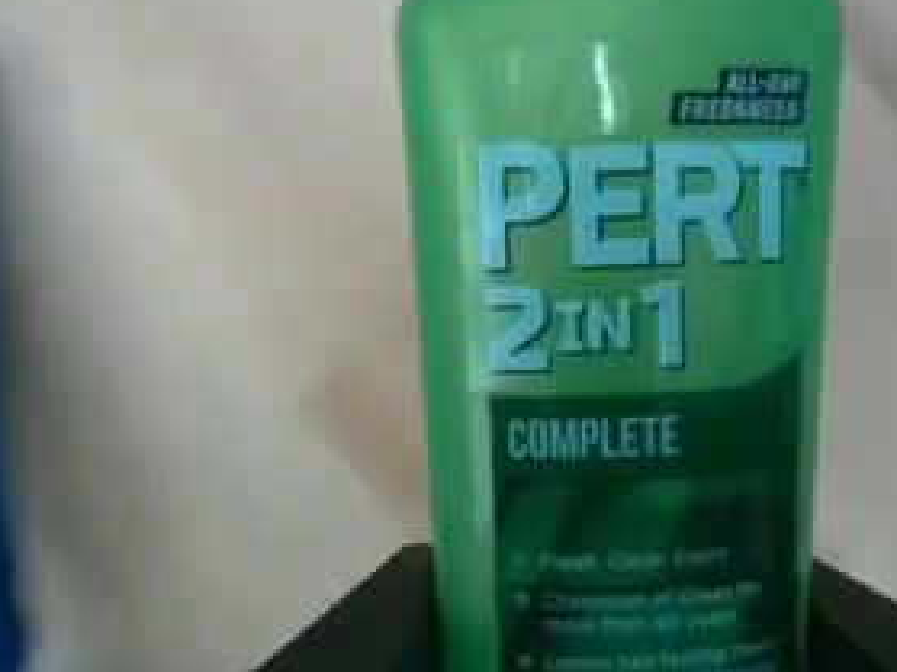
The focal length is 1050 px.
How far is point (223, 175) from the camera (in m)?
0.144
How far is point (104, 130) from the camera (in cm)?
14.4
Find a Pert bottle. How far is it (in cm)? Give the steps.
Pixel: (622, 377)
Edge pixels: (422, 360), (818, 360)
Span in pixels = 818 − 422 = 396 px
True span ≈ 3.3 cm
Depth = focal length × true span / span in pixels = 1050 × 3.3 / 396 = 8.8 cm
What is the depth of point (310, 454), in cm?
14.6
